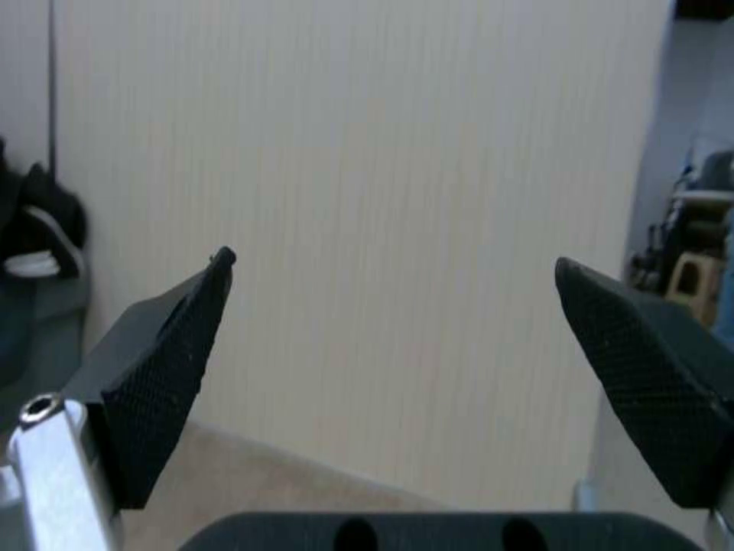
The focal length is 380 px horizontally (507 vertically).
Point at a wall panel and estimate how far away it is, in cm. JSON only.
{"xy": [397, 192], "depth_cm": 74.9}
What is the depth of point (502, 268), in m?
0.72
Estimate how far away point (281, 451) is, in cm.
85.9
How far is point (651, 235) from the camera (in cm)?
393.7
